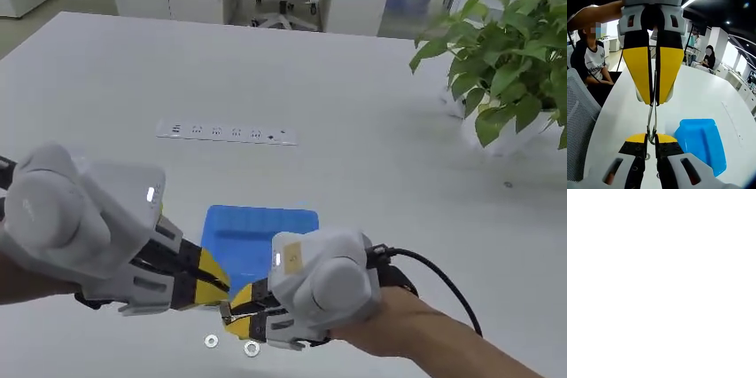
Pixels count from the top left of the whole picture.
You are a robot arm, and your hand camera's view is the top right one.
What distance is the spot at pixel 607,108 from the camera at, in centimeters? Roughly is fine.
Approximately 22 cm.
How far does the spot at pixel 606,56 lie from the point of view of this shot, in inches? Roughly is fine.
Approximately 98 in.
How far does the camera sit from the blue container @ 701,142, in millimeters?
Approximately 198 mm.
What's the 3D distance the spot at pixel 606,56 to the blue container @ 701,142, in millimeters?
Approximately 3612 mm.
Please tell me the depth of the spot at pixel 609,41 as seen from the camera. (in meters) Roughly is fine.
Approximately 2.38 m.
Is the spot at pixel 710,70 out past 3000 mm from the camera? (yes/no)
No.
